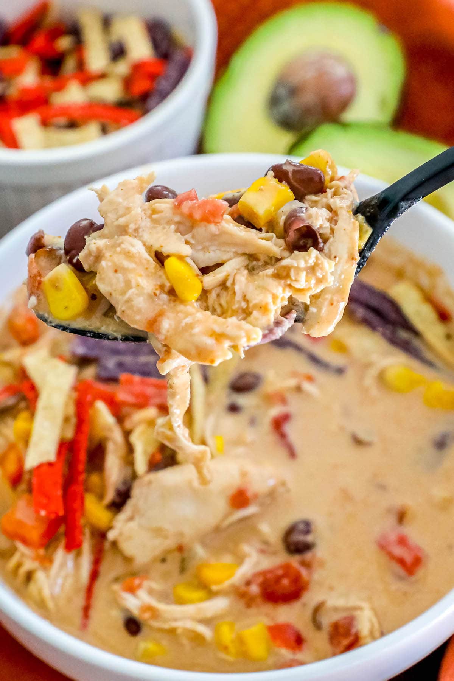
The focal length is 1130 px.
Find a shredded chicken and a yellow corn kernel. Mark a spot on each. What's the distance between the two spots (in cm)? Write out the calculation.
Shredded chicken: at (184, 504), depth ≈ 23.7 cm
Yellow corn kernel: at (64, 293), depth ≈ 19.7 cm
Offset across the image ≈ 4.7 cm
Depth offset = 23.7 - 19.7 = 4.0 cm
Straight-line distance = √(offset across the image² + depth offset²) = √(4.7² + 4.0²) = 6.2 cm
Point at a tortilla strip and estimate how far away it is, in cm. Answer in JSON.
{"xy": [48, 406], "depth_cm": 24.2}
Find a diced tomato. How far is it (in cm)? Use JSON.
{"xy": [277, 583], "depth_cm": 23.0}
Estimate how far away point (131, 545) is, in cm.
23.3
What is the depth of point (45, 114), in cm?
29.4
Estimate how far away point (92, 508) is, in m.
0.238
